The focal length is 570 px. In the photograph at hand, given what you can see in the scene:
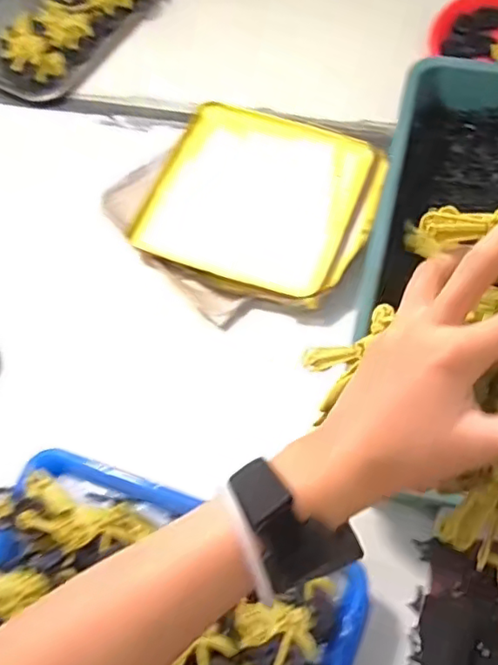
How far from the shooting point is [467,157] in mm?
719

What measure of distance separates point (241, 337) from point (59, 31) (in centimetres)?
53.6

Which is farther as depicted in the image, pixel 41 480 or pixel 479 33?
pixel 479 33

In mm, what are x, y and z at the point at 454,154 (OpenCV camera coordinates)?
(253, -215, 718)

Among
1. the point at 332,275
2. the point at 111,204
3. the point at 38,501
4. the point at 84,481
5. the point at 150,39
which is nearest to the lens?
the point at 38,501

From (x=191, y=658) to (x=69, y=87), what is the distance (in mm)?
750

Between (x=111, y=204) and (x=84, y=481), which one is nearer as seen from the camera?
(x=84, y=481)

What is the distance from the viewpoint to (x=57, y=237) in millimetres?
701

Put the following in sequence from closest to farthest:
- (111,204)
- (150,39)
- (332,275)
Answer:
(332,275), (111,204), (150,39)

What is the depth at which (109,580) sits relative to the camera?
10.34 inches

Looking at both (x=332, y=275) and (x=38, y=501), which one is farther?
(x=332, y=275)

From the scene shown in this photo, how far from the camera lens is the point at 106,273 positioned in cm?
68.2

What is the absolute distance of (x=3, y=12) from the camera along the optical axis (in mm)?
970

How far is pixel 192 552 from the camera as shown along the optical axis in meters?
0.260

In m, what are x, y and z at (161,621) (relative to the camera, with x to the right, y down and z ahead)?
(-0.039, 0.129, 0.246)

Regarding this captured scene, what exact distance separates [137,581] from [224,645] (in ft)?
0.682

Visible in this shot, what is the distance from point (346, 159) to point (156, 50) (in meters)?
0.443

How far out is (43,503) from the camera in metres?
0.495

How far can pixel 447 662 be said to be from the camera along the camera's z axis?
0.300 meters

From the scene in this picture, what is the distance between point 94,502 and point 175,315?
0.795 feet

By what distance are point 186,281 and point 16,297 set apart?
20.4cm

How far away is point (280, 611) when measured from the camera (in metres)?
0.444

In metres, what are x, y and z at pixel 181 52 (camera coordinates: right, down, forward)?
(-0.110, -0.460, 1.011)
